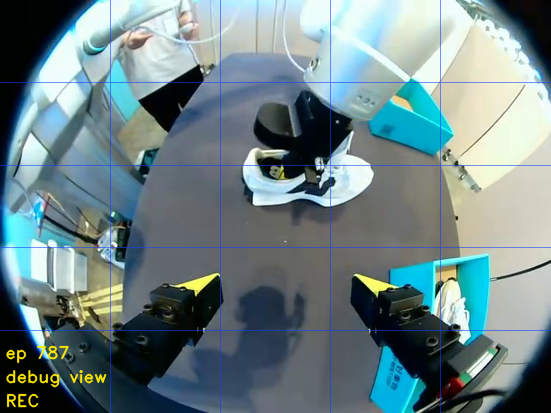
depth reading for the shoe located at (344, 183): 36 cm
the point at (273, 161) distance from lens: 35 cm
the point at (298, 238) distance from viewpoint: 37 cm
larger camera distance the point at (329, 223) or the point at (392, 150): the point at (392, 150)
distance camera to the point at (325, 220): 39 cm
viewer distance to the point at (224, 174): 41 cm
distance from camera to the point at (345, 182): 36 cm
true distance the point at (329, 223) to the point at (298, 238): 8 cm
